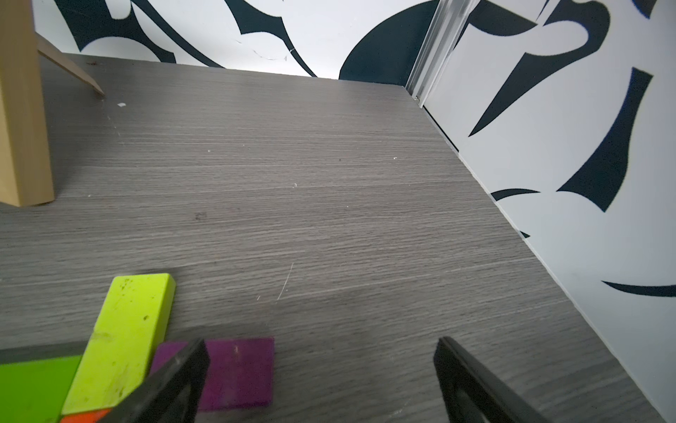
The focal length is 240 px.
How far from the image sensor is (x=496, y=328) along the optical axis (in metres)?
0.17

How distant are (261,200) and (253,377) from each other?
124 mm

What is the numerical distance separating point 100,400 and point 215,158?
17.7 centimetres

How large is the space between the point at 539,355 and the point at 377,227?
0.14 meters

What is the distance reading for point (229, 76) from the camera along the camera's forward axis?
1.124 ft

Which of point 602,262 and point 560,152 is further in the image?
point 560,152

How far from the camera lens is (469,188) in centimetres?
27.3

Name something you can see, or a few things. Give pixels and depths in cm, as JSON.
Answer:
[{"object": "purple block", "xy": [242, 370], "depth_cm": 12.2}]

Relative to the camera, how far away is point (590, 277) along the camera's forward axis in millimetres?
230

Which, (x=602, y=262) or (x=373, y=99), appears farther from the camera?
(x=373, y=99)

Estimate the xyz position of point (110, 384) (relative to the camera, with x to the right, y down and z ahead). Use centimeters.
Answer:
(-9.9, 7.3, 10.8)

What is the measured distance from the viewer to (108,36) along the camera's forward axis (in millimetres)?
318

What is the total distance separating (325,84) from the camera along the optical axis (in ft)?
1.23

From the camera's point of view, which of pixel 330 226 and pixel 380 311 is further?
pixel 330 226

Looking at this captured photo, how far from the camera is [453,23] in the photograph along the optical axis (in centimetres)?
36.1

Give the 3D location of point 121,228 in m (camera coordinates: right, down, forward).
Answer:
(-0.146, 0.010, 0.169)

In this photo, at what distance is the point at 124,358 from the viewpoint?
4.55 inches

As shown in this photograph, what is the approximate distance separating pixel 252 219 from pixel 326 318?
0.303 feet
